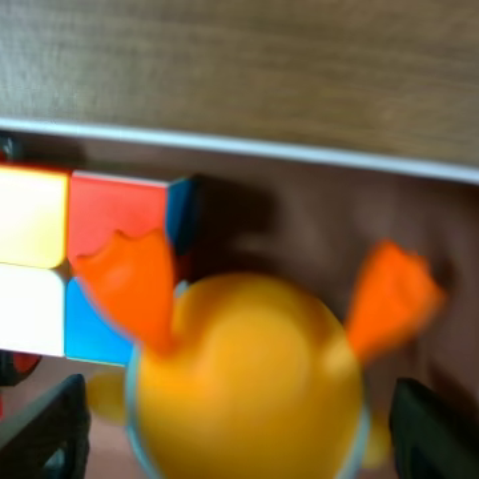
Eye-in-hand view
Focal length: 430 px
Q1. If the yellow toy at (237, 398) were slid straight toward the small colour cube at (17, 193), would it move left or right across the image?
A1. left

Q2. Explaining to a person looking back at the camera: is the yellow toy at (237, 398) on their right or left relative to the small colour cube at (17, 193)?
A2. left

